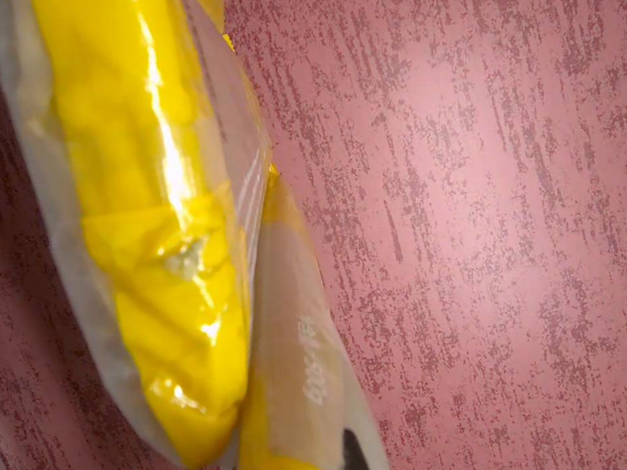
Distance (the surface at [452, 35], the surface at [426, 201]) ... 157 mm
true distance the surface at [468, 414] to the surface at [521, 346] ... 93 mm
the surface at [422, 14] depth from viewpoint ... 434 mm
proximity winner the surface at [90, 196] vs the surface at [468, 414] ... the surface at [90, 196]
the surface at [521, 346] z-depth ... 515 mm
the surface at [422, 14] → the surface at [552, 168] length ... 201 mm
